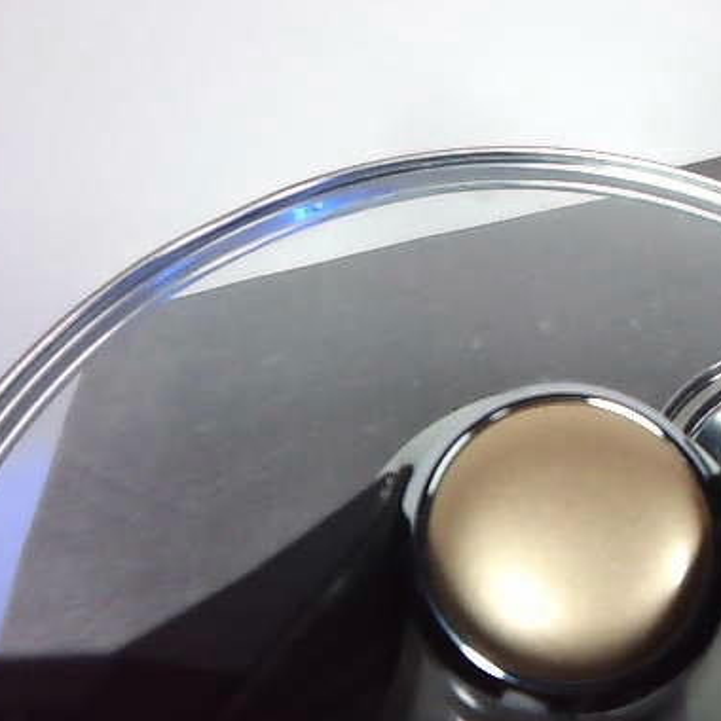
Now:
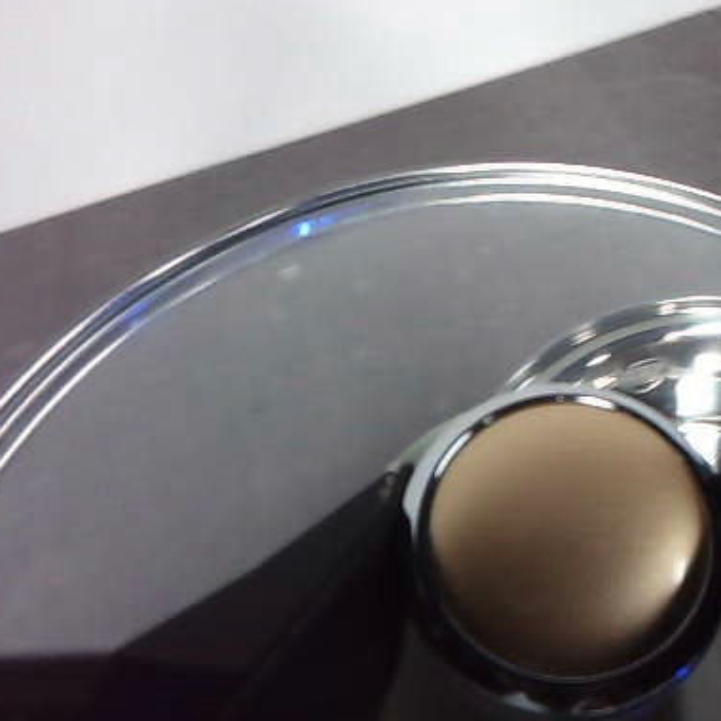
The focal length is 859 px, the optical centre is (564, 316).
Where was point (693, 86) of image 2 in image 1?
out of view
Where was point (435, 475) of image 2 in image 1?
moved
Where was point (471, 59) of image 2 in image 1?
[648, 153]
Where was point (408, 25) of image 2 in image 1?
[599, 121]
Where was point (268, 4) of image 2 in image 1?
[488, 98]
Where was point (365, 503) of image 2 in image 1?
on the gripper
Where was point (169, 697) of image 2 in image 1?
on the gripper
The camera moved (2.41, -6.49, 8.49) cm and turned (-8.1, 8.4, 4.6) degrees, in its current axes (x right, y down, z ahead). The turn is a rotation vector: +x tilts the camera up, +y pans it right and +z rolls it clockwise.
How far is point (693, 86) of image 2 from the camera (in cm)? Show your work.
Match in image 1: out of view, so can't triangulate
Depth ≈ 80.0 cm
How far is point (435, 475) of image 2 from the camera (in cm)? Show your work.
Match in image 1: it moved, so can't triangulate
Depth ≈ 10.9 cm
